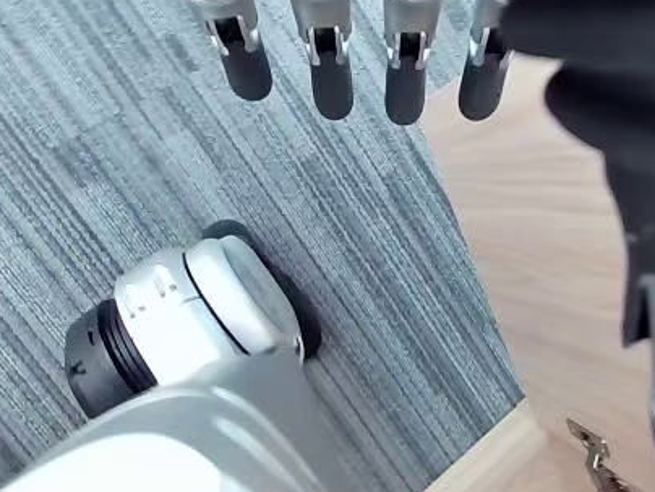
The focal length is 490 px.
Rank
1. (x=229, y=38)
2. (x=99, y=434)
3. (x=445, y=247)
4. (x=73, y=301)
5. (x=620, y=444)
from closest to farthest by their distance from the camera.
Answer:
(x=229, y=38) < (x=99, y=434) < (x=620, y=444) < (x=73, y=301) < (x=445, y=247)

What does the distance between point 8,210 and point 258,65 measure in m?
0.522

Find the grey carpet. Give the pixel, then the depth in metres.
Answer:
(51, 77), 0.560 metres

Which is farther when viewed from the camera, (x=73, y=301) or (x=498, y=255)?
(x=73, y=301)

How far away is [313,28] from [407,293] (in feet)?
1.726

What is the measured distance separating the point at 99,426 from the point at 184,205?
1.364ft

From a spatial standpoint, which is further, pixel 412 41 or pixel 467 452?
pixel 467 452

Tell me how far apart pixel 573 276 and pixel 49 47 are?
58.5 centimetres

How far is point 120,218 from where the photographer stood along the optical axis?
1.909 ft

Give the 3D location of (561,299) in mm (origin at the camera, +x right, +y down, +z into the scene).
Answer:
(217, 50, 438)

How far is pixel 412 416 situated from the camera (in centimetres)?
65.0

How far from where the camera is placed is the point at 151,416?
7.72 inches

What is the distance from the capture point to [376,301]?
63.2cm

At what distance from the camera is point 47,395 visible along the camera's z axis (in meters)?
0.583

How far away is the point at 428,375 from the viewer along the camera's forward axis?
2.130 feet

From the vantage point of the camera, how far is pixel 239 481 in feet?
0.556

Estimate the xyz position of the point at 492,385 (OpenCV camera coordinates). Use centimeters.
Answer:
(22.5, 18.8, 66.3)

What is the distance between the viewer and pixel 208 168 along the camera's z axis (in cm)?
59.1
